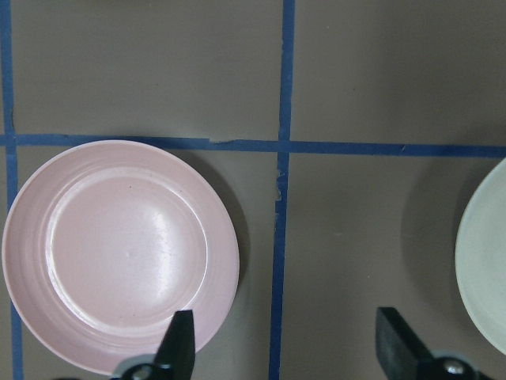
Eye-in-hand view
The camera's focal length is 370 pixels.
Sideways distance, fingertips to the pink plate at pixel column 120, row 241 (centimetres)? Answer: Roughly 13.5cm left for the pink plate.
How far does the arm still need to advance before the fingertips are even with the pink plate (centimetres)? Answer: Around 16.9cm forward.
